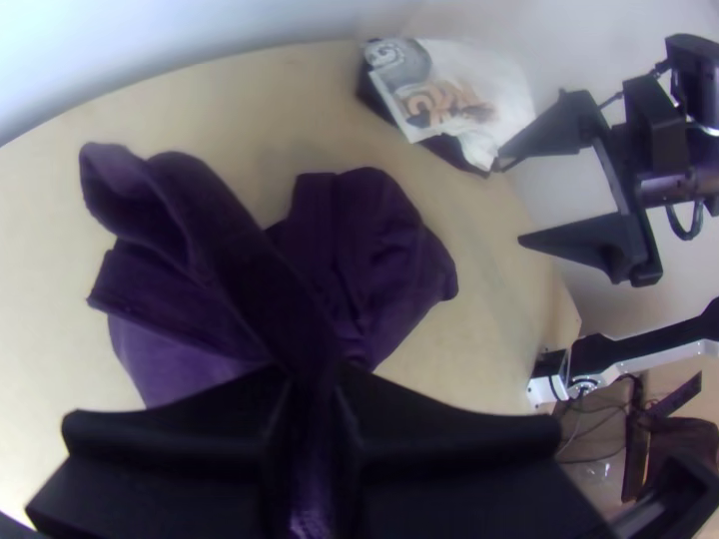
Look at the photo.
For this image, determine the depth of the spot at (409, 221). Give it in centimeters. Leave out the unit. 36.1
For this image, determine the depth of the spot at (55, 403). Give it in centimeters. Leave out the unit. 17.8
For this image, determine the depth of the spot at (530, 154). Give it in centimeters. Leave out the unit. 25.2
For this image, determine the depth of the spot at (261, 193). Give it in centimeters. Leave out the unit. 34.3
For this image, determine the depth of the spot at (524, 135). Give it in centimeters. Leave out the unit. 23.4
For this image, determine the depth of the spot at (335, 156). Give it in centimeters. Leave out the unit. 41.6
